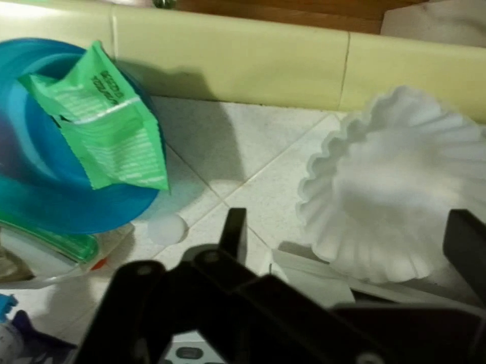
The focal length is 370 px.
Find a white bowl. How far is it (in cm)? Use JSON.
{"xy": [399, 172], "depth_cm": 29.6}
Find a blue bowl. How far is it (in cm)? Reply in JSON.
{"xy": [64, 208], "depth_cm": 25.6}
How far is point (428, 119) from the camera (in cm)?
25.5
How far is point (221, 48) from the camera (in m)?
0.247
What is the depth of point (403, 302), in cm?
28.0
